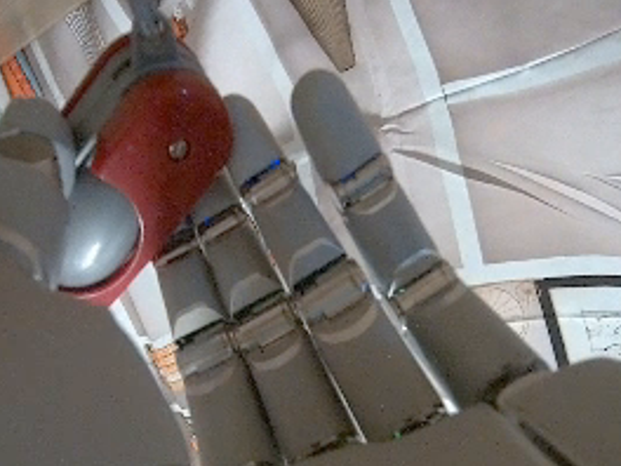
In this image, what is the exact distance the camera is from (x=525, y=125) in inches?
17.84

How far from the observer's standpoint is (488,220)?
0.500 meters

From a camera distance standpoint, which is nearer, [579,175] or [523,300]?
[579,175]

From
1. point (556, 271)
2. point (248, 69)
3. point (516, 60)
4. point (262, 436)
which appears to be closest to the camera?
point (262, 436)

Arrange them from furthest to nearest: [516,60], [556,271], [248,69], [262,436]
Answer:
[248,69] > [556,271] > [516,60] > [262,436]

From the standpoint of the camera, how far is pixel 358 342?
0.354 feet

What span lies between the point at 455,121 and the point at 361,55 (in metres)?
0.103

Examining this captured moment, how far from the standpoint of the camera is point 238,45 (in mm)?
573

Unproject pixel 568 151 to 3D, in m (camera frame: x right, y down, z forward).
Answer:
(0.194, -0.053, 0.442)

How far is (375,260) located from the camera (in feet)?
0.402

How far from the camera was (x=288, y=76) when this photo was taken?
22.26 inches

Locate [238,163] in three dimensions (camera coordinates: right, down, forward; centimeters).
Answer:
(-1.8, -1.5, 13.0)

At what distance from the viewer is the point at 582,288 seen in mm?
474

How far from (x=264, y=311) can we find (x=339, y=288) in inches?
0.69

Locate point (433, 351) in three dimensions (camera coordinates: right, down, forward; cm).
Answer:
(2.5, 2.3, 10.9)

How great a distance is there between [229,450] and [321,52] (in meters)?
0.475

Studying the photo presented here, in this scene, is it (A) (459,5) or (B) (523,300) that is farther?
(B) (523,300)

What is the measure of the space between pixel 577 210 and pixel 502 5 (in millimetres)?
156

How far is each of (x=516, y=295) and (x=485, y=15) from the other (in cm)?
22.2

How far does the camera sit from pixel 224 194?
0.426 feet

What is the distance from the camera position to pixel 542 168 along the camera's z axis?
45.8 centimetres

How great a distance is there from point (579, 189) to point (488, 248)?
90 mm
